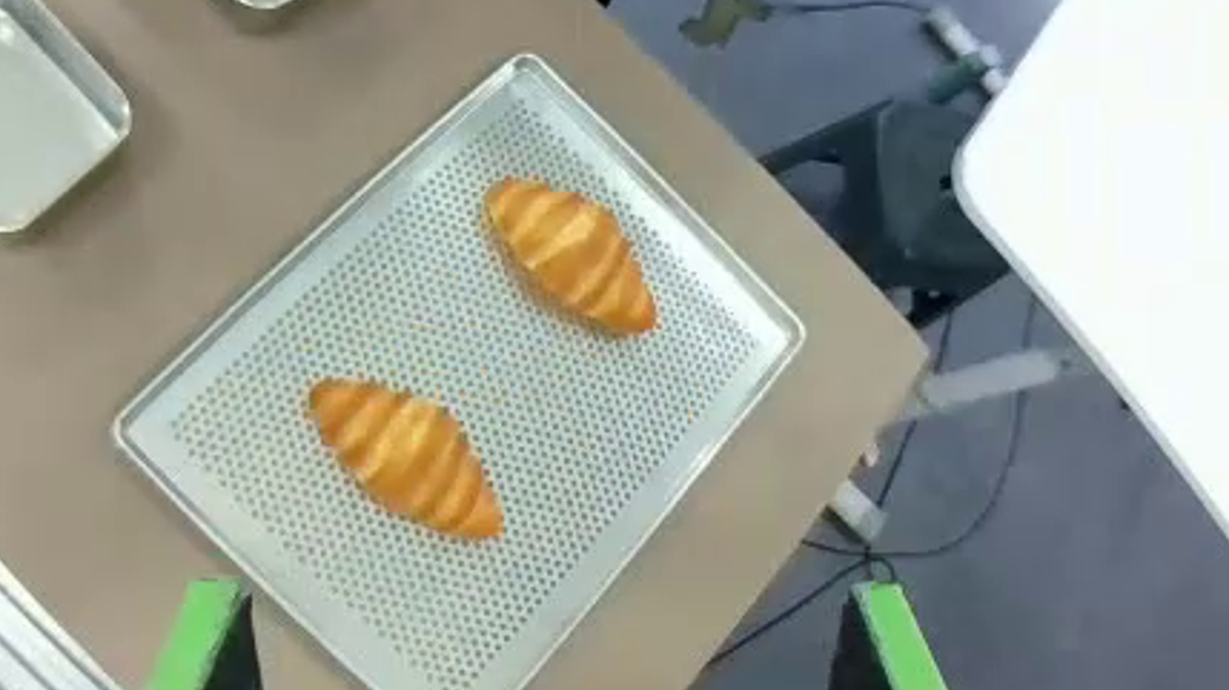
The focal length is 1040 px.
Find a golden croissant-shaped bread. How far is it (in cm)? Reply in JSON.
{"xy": [408, 453], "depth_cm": 62.2}
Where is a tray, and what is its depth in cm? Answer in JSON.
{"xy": [591, 428], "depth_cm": 71.0}
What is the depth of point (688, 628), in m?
0.699
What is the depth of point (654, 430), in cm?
72.4
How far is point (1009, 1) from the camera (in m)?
2.203
